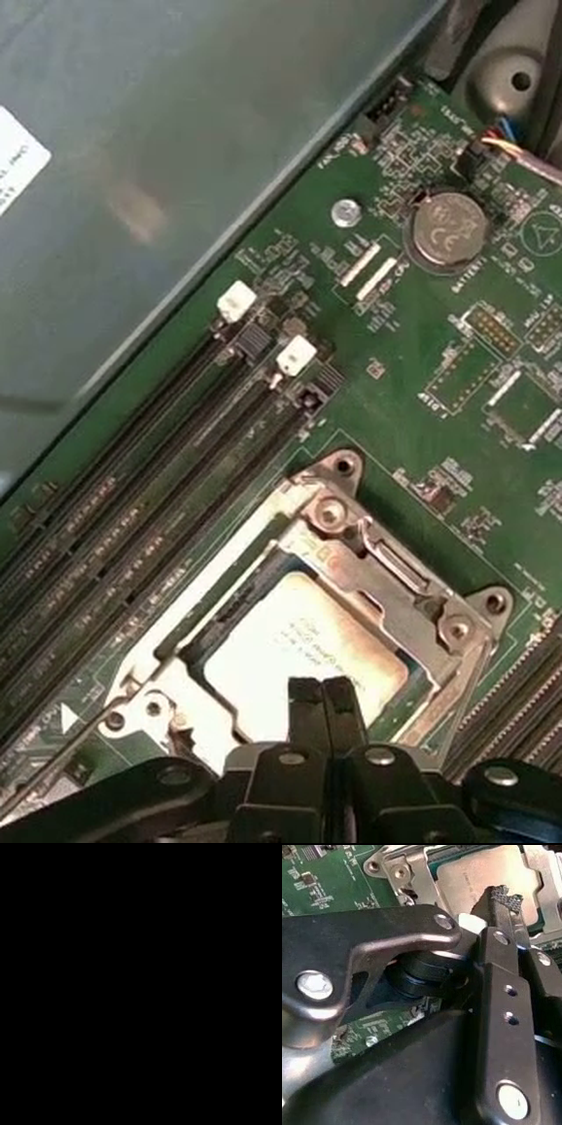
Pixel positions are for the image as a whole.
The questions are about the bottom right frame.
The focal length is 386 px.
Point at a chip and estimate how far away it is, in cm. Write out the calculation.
Location: (466, 875)
Edge pixels: (437, 876), (540, 885)
Size in pixels = √((540 - 437)² + (885 - 876)²) = 103 px
Physical size ≈ 4.7 cm
Depth = focal length · physical size / size in pixels = 386 · 4.7 / 103 = 17.6 cm
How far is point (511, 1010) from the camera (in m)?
0.086
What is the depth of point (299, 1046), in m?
0.070
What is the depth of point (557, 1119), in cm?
7.2
